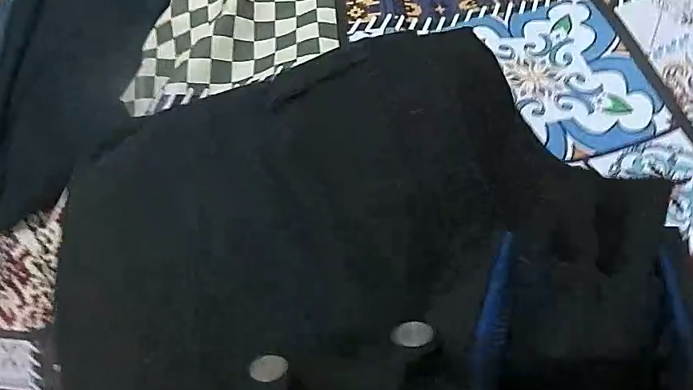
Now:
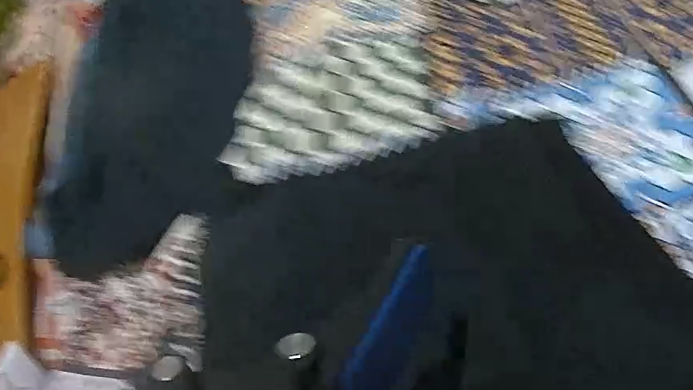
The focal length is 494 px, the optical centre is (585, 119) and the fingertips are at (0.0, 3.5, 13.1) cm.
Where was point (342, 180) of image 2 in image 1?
[230, 113]
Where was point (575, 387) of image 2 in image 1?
[481, 355]
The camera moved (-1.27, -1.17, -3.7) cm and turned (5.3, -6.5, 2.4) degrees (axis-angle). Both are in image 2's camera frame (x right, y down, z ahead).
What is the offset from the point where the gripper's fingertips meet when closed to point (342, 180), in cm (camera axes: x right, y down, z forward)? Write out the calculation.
Same point in image 1: (230, 113)
Lens distortion: too large to triangulate
Estimated depth ≈ 24.9 cm
Right of the camera ≈ -13.5 cm
Down from the camera ≈ 3.4 cm
From the fingertips = (right, down, depth) - fingertips = (-13.5, 3.4, 24.9) - (0.0, 3.5, 13.1) = (-13.5, -0.1, 11.8) cm
Would the fingertips close on that exact spot? no
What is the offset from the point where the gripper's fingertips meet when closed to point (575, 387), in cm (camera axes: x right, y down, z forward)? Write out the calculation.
Same point in image 1: (481, 355)
Lens distortion: too large to triangulate
Estimated depth ≈ 19.6 cm
Right of the camera ≈ -0.4 cm
Down from the camera ≈ 11.9 cm
From the fingertips = (right, down, depth) - fingertips = (-0.4, 11.9, 19.6) - (0.0, 3.5, 13.1) = (-0.4, 8.4, 6.5) cm
Would the fingertips close on that exact spot? no
